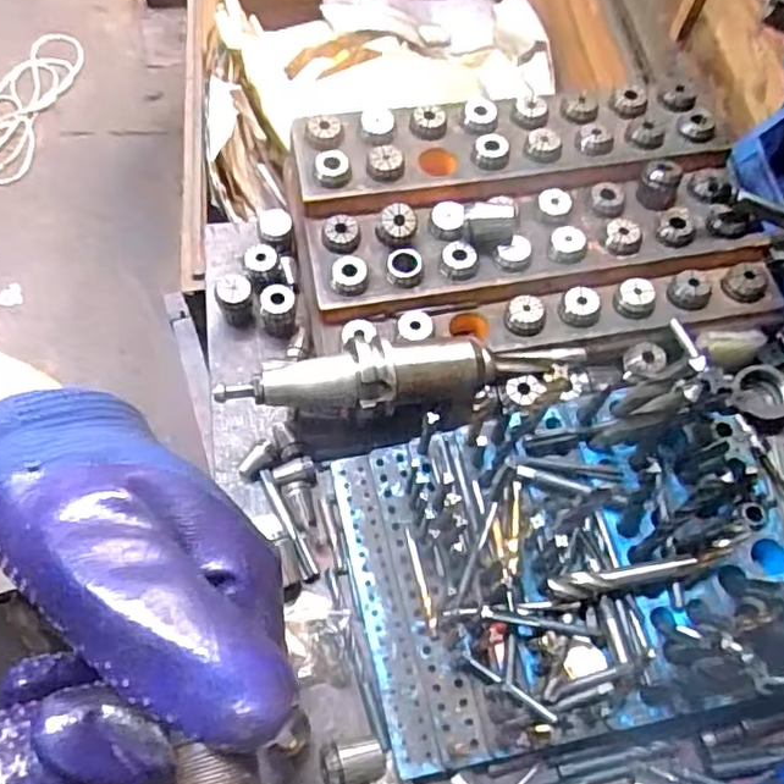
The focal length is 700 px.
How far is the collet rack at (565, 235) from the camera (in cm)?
58.4
